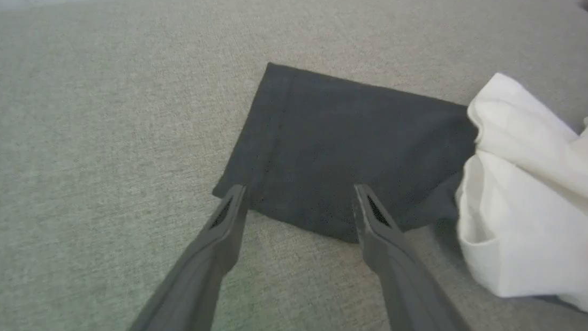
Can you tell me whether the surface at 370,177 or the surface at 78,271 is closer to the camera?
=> The surface at 78,271.
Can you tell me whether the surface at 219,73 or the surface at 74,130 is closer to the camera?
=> The surface at 74,130.
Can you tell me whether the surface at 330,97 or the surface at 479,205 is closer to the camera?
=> The surface at 479,205.
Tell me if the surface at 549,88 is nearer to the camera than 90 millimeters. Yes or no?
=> No.
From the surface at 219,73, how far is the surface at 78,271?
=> 132 millimeters.
